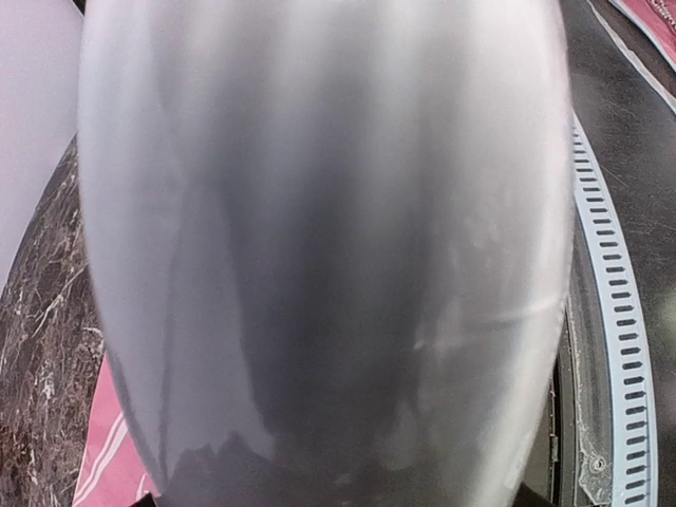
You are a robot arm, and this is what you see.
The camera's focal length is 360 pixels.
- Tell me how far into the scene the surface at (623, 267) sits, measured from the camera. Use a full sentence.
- From the lens, the surface at (623, 267) is about 0.22 m away.
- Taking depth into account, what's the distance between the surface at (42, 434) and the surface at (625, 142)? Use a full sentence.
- The straight-line distance between the surface at (42, 434) and the surface at (625, 142) is 0.71 m.
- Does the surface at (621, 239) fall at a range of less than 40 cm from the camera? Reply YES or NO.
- YES
